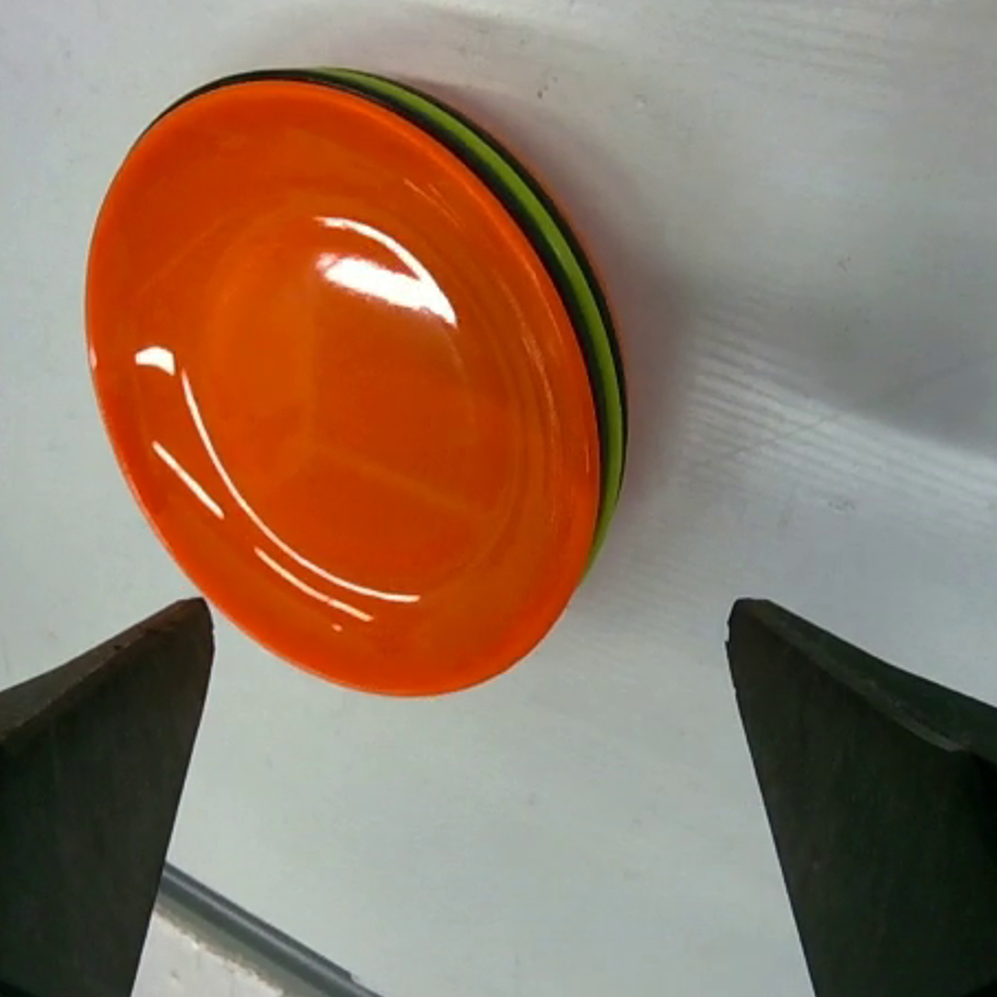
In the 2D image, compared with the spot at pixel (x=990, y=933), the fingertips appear higher.
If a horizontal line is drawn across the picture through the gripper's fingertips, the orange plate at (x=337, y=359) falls above it.
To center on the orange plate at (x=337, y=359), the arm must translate left.
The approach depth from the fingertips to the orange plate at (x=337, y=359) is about 9.5 centimeters.
